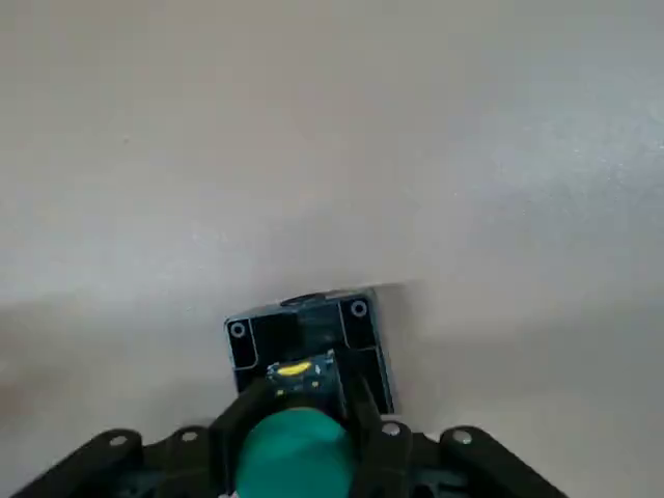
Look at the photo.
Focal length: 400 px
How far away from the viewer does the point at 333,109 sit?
Close to 21.2 centimeters.
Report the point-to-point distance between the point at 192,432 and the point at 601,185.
My estimate is 20.1 centimeters.
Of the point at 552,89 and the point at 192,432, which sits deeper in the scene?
The point at 552,89, by depth.
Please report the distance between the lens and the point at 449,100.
Somewhere near 20.1 centimeters.
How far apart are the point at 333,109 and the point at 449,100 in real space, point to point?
About 5.9 centimeters, straight-line.
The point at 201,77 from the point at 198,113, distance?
2.0 centimeters or so.
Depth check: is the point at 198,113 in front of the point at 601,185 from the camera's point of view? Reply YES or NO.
NO
